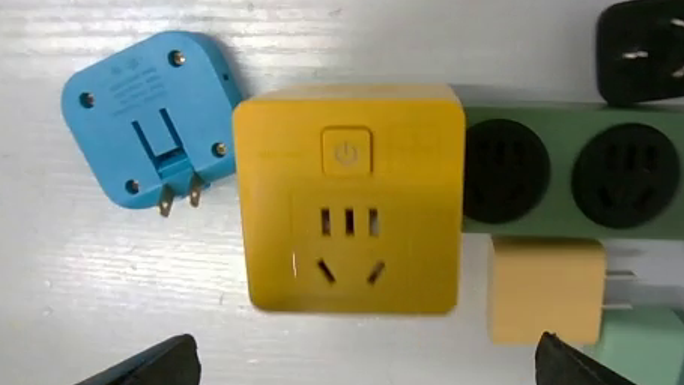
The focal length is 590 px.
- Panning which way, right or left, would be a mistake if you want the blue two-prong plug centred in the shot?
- right
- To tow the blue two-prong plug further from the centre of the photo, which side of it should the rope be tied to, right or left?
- left
